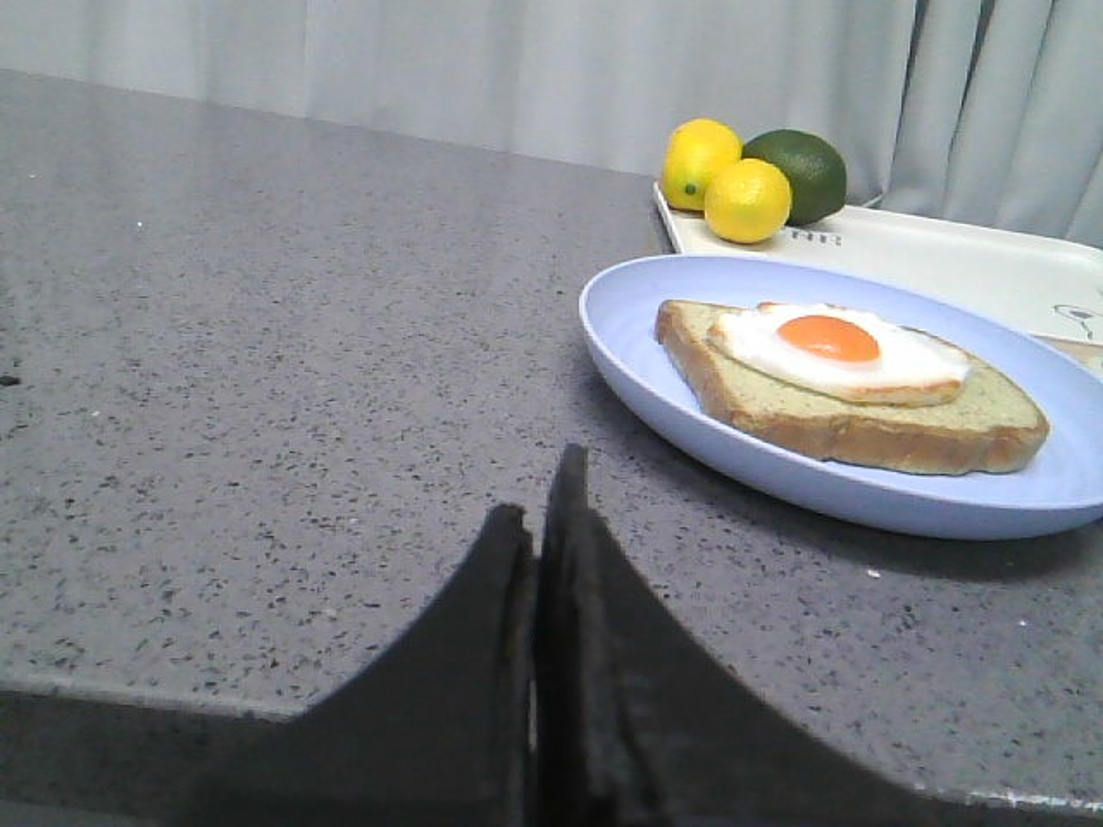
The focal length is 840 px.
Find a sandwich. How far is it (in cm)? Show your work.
Position in the image: (845, 383)
Edge pixels: (667, 356), (1045, 417)
Apparent size = √((1045 − 667)² + (417 − 356)²) = 383 px
True size ≈ 15.2 cm
Depth = focal length × true size ÷ apparent size = 840 × 15.2 ÷ 383 = 33.3 cm
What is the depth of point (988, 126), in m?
0.75
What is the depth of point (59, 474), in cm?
24.6
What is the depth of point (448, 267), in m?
0.46
